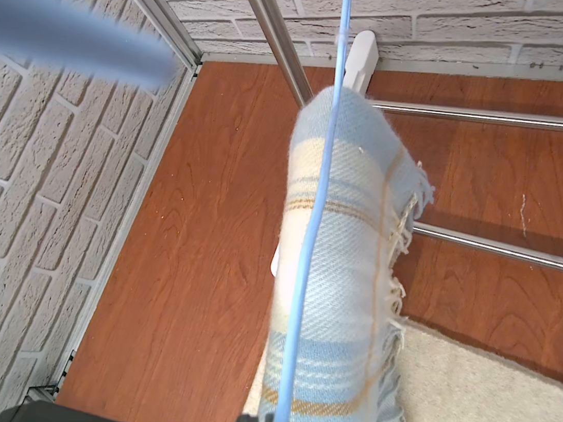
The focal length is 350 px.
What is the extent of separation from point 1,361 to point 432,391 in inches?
27.96

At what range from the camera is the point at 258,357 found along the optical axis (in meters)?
0.498

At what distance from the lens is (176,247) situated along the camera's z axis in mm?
627

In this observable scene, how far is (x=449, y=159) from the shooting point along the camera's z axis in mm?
503

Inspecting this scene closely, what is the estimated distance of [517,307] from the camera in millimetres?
412

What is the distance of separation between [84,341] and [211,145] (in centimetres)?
42.7

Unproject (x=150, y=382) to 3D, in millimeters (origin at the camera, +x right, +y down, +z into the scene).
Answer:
(-218, 266, 546)

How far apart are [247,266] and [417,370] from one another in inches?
11.06

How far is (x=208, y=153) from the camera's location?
0.678 m

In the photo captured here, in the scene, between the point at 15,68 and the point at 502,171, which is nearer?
the point at 502,171

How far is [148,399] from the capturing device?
53.7 centimetres

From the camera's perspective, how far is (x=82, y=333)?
64.8 cm

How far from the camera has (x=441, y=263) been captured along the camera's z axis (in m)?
0.457

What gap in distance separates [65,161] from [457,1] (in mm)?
646

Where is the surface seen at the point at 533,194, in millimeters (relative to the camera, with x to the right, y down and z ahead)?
(312, -17, 448)

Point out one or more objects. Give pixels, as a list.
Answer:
- hanger (302, 277)

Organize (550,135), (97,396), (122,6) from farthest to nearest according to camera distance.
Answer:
(122,6), (97,396), (550,135)

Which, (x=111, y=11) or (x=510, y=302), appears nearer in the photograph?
(x=510, y=302)
